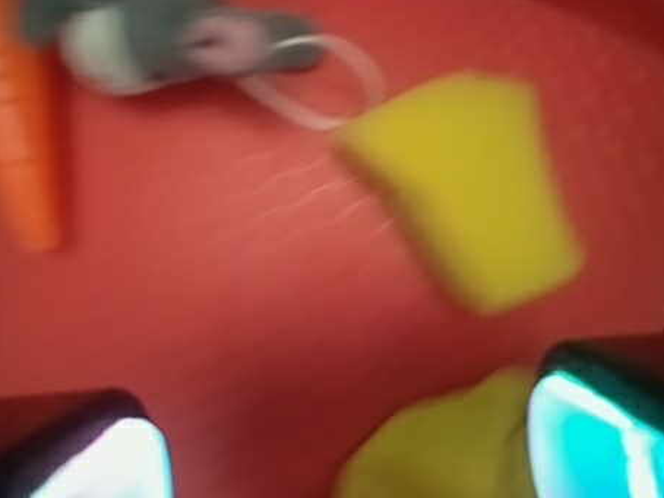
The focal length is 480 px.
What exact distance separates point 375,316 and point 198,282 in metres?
0.05

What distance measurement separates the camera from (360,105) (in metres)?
0.14

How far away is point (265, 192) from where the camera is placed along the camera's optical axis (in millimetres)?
143

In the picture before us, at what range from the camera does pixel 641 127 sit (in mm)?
141

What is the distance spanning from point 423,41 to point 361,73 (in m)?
0.02

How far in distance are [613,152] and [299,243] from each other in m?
0.10

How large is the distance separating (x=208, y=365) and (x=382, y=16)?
0.382ft

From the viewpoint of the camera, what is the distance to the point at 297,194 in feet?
0.47

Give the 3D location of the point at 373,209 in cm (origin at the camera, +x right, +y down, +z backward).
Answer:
(1.2, -1.2, -14.3)

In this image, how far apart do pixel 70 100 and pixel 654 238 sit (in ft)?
0.60

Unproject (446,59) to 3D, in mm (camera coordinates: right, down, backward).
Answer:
(34, -57, -141)

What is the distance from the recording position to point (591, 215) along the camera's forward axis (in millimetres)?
141

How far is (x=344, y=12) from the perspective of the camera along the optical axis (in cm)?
14.2

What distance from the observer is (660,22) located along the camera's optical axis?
5.31 inches

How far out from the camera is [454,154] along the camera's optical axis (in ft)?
0.46

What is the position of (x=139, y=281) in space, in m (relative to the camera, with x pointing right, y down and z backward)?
(-0.057, 0.010, -0.144)

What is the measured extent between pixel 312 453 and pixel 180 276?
0.07 metres

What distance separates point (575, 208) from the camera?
0.14 m
